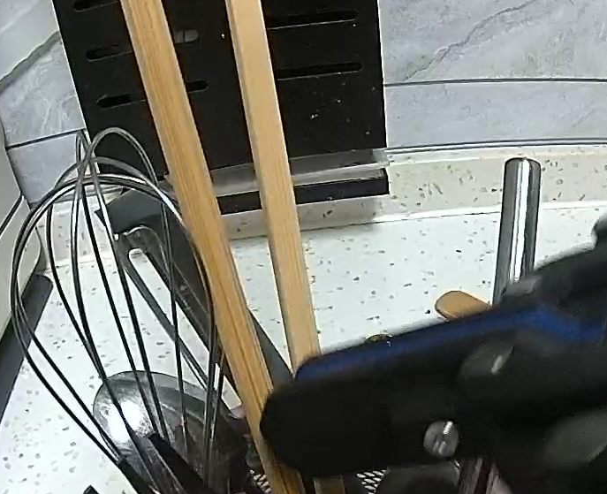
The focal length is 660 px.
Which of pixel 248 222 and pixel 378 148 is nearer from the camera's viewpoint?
pixel 378 148

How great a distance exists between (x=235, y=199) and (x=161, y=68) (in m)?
0.248

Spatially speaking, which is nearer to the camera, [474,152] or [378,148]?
[378,148]

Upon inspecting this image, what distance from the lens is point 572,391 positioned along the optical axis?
6.4 centimetres

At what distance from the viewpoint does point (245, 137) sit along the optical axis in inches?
13.43

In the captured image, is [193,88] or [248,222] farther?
[248,222]

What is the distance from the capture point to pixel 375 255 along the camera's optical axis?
38.4cm

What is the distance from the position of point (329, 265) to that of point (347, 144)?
75 millimetres

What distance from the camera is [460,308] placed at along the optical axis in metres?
0.329

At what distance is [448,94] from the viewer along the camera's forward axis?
38.4 cm

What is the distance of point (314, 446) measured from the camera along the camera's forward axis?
103 millimetres

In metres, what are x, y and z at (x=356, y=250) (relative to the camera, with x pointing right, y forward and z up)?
(0.031, 0.389, -0.002)

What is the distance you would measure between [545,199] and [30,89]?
1.069 ft

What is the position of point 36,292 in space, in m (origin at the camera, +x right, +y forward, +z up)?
(-0.168, 0.391, -0.024)

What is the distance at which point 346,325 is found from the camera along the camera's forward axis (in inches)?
13.17

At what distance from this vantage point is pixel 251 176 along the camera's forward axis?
36.3 centimetres

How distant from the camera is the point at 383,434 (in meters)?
0.094

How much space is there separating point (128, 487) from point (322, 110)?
0.204 m

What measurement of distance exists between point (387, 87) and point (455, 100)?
1.66 inches

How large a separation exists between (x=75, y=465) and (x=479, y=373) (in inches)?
9.79

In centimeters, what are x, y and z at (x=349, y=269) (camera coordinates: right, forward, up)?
(2.6, 37.6, -1.2)
